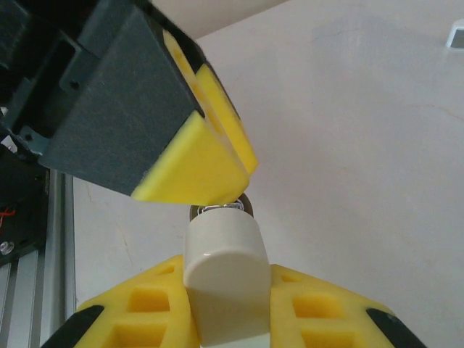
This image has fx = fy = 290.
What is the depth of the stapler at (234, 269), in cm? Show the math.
Physical size ≈ 2.1 cm
Endpoints: (183, 282), (268, 261)
Size in the image = sqrt((268 - 183)^2 + (282 - 261)^2) = 88 px
Distance = focal length * physical size / size in the image = 290 * 2.1 / 88 = 6.9 cm
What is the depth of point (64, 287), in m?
0.268
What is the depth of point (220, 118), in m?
0.148
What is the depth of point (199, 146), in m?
0.086
